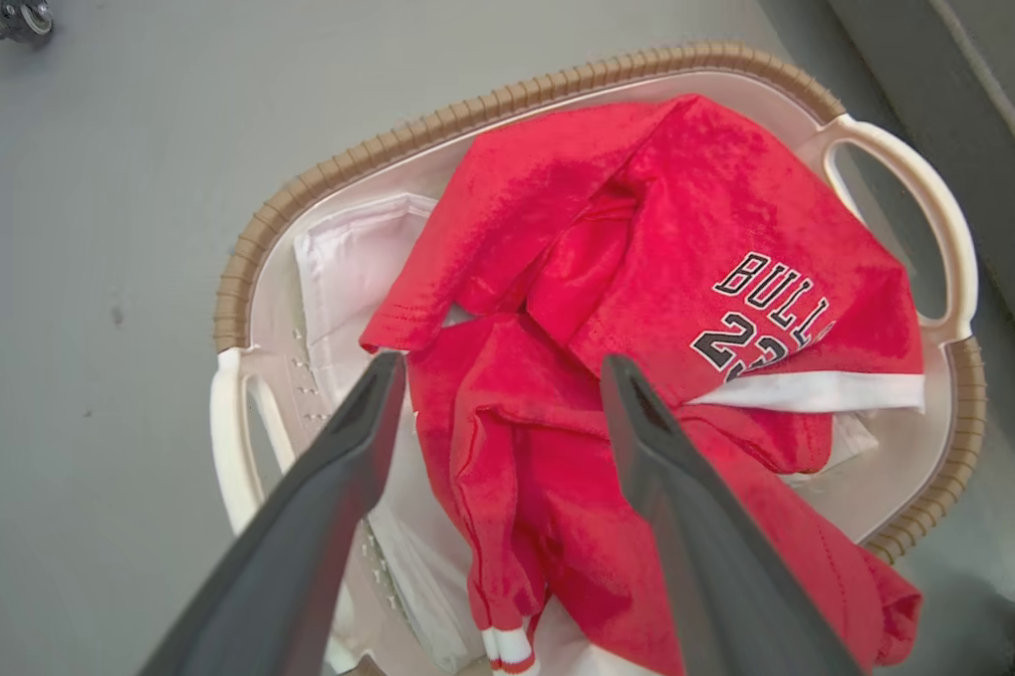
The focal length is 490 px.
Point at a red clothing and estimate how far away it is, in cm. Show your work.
Pixel: (649, 218)
Endpoints: (415, 410), (922, 372)
Apparent span = √((922 - 415)² + (410 - 372)²) = 508 px
Real span ≈ 23.0 cm
Distance from the camera = focal length × real span / apparent span = 490 × 23.0 / 508 = 22.2 cm
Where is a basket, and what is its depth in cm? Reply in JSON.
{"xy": [469, 109], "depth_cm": 19.9}
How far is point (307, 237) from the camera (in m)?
0.19
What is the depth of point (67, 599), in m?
0.28
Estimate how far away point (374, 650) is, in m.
0.17
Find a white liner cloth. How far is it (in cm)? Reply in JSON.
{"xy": [352, 270], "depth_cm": 21.7}
